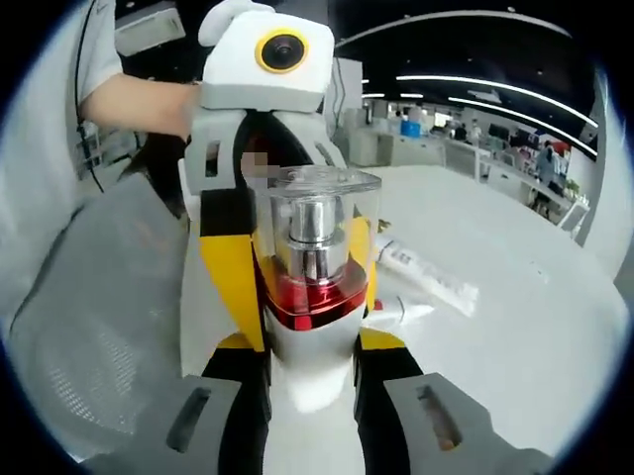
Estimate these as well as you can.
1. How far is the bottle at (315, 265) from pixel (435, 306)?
approximately 0.236 meters
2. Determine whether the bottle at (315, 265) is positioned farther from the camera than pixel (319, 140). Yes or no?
no
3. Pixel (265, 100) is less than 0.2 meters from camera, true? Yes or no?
yes
